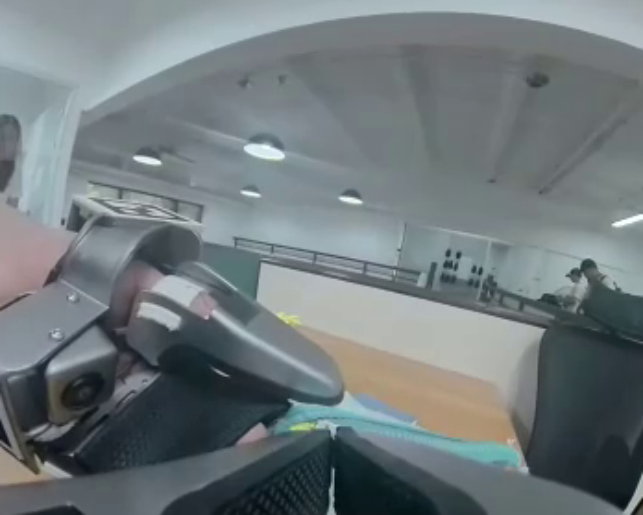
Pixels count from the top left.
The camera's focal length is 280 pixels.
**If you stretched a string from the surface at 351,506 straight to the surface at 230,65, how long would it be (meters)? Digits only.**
2.10

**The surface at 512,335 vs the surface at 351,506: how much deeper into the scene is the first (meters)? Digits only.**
0.64

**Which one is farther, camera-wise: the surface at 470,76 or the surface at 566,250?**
surface at 566,250

